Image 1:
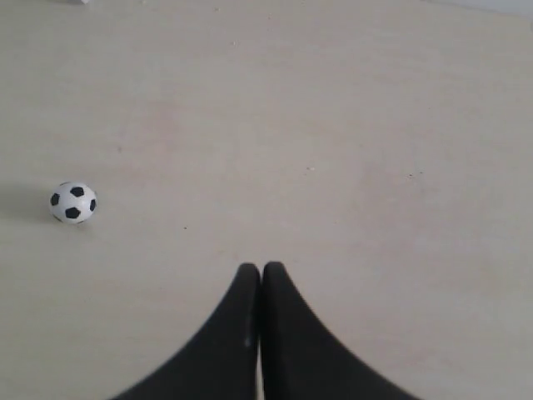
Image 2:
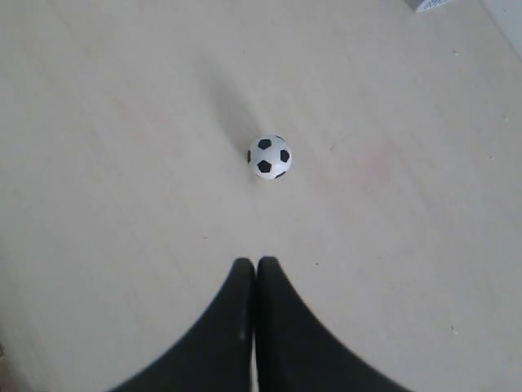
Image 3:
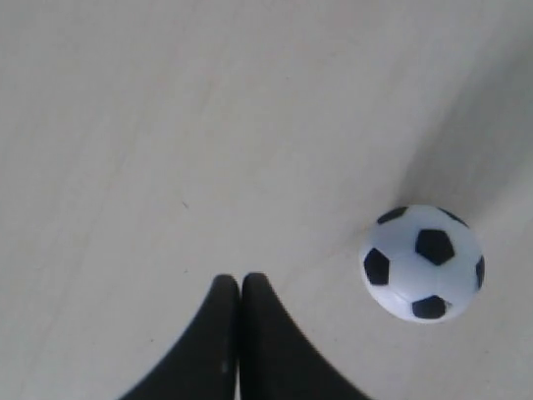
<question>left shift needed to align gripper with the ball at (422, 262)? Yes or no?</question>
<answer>No.</answer>
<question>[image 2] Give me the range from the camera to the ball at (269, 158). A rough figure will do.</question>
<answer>305 millimetres.</answer>
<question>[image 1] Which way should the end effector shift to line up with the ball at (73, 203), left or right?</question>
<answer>Left.</answer>
